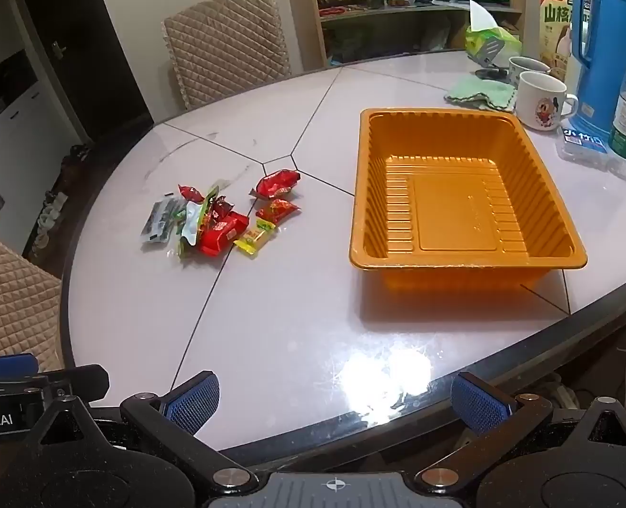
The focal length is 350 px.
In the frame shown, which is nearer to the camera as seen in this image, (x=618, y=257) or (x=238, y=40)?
(x=618, y=257)

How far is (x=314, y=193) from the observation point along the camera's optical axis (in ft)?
1.522

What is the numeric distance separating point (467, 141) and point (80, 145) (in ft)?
10.891

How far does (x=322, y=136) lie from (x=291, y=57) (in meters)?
1.167

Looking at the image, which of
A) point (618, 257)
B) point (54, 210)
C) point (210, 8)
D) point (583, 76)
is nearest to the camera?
point (618, 257)

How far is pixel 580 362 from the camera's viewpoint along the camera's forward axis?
69.8 centimetres

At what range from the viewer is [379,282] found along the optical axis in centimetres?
35.4

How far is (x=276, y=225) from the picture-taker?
43.6 centimetres

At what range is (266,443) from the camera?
26.9 centimetres

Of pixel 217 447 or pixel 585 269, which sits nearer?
pixel 217 447

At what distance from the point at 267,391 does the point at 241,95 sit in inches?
26.43

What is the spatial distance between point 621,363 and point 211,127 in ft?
3.796

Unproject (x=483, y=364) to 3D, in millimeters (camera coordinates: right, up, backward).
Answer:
(150, -95, -278)

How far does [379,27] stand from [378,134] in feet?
4.334

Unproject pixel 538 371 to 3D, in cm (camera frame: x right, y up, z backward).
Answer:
(21.6, -10.9, -27.9)

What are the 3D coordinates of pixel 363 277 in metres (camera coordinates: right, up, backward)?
(0.052, -0.024, -0.362)

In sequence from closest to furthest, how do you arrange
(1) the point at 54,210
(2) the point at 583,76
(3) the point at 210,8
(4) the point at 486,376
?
(4) the point at 486,376, (2) the point at 583,76, (3) the point at 210,8, (1) the point at 54,210

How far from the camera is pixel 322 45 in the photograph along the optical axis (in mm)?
1085

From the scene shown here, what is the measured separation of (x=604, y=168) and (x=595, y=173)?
30 millimetres

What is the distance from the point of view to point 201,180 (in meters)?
0.539

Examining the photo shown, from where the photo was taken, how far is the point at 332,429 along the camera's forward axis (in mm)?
268

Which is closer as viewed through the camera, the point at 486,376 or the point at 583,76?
the point at 486,376

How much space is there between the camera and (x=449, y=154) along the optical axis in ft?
1.515
